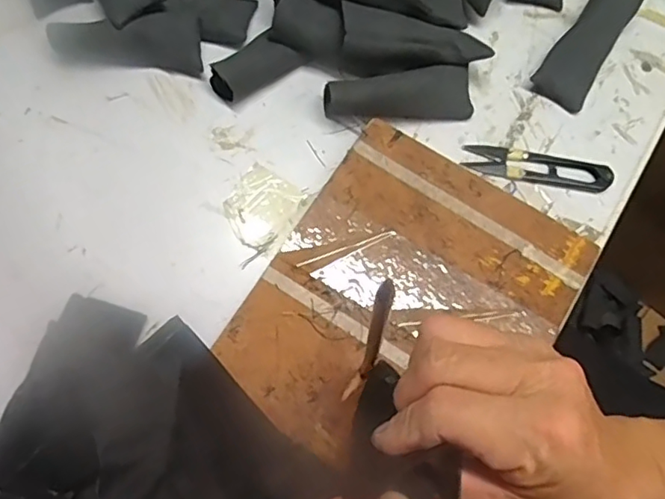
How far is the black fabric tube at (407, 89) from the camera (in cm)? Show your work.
Edges: (323, 93), (468, 93)
True size ≈ 10.3 cm
Apparent size = 468 − 323 = 145 px
Focal length ≈ 580 px
Distance from the camera = focal length × true size ÷ apparent size = 580 × 10.3 ÷ 145 = 41.2 cm
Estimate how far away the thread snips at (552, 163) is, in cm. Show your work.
Edges: (464, 150), (614, 176)
True size ≈ 10.7 cm
Apparent size = √((614 − 464)² + (176 − 150)²) = 152 px
Distance from the camera = focal length × true size ÷ apparent size = 580 × 10.7 ÷ 152 = 40.8 cm
